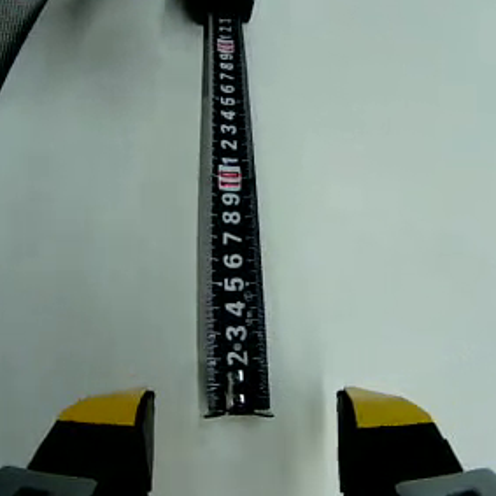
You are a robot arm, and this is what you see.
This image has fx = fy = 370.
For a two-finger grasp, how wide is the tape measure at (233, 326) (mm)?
22 millimetres.
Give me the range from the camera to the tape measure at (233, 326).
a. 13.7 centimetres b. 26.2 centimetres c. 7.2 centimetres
a
